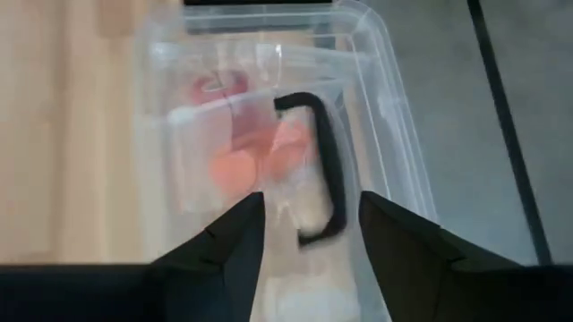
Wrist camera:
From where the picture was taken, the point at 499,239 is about 120 centimeters away.
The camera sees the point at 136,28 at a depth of 35 centimeters.
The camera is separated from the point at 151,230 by 31 centimeters.
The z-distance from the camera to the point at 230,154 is 34 centimeters.
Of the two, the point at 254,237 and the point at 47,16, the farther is the point at 47,16.
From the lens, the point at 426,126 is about 125 centimeters away.
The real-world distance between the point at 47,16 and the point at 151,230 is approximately 28 centimeters.
